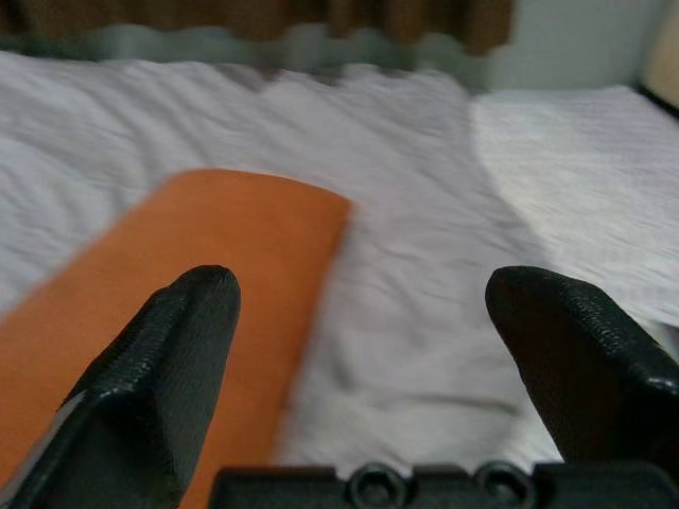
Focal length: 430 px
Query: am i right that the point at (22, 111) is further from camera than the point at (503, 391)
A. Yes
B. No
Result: A
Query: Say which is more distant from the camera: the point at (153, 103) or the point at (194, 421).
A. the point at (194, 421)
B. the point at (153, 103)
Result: B
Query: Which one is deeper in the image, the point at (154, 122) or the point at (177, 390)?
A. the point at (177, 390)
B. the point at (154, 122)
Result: B
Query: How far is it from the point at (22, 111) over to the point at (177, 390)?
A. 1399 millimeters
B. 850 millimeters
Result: B
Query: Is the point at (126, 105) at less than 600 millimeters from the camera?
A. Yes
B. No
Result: B
